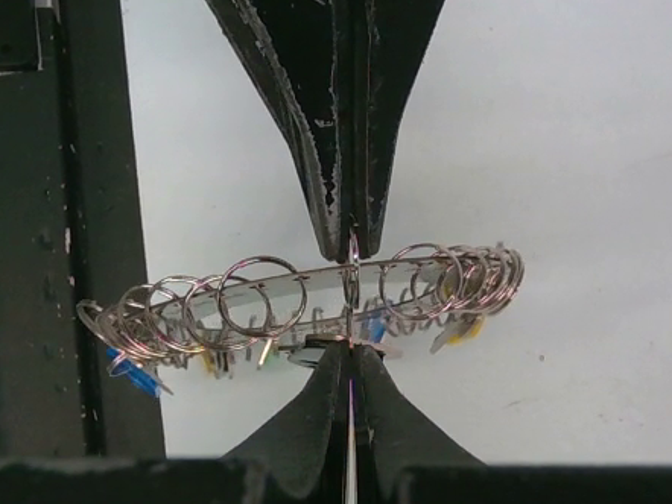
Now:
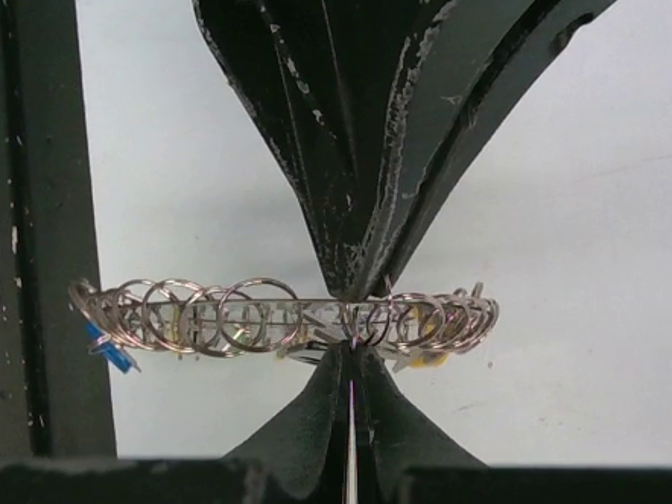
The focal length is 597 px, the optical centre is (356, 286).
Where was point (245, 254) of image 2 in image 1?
[287, 249]
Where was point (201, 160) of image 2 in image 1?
[242, 159]
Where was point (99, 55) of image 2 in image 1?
[145, 63]
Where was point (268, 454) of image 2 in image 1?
on the gripper
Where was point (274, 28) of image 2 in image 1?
moved
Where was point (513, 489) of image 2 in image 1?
on the gripper
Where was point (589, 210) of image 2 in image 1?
[644, 196]
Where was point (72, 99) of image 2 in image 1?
[120, 106]
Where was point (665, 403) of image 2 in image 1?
out of view
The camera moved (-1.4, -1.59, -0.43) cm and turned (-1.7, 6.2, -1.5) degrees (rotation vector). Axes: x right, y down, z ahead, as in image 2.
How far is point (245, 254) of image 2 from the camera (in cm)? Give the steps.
Same point in image 1: (287, 249)
Lens distortion: small
Corrected for the turn = (287, 249) rotated by (1.7, -6.2, 1.5) degrees = (221, 228)
Disparity in y = 228 − 254 = -26 px
Pixels from centre = 228 − 286 = -58 px
Depth = (focal length × move down − pixels from centre × move ahead) ÷ disparity = (597 × (-1.59) − (-58) × (-0.43)) ÷ (-26) = (-949.23 − 24.94) ÷ (-26) = -974.17 ÷ (-26) = 37.5 cm
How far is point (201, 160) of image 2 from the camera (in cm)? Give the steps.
Same point in image 1: (242, 159)
Lens distortion: small
Corrected for the turn = (242, 159) rotated by (1.7, -6.2, 1.5) degrees = (176, 133)
Disparity in y = 133 − 160 = -27 px
Pixels from centre = 133 − 286 = -153 px
Depth = (focal length × move down − pixels from centre × move ahead) ÷ disparity = (597 × (-1.59) − (-153) × (-0.43)) ÷ (-27) = (-949.23 − 65.79) ÷ (-27) = -1015.02 ÷ (-27) = 37.6 cm
